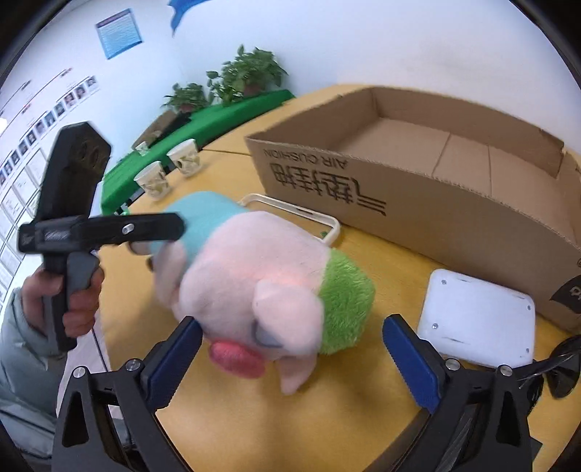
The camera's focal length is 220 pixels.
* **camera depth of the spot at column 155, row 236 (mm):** 129
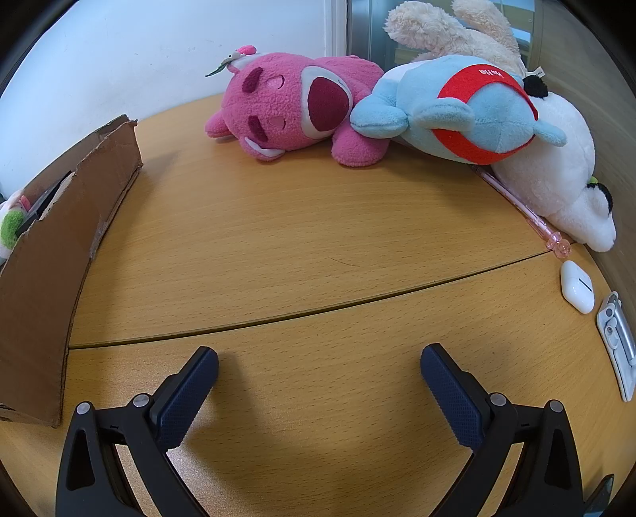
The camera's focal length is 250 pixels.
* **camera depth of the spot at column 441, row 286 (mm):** 146
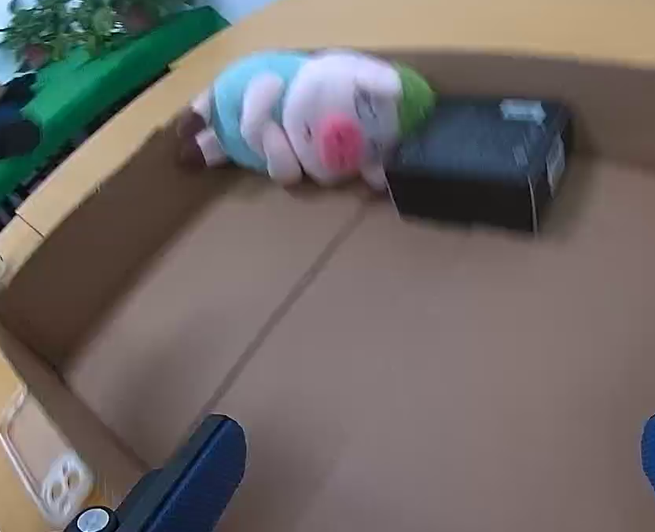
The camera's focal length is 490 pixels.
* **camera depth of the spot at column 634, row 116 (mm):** 261
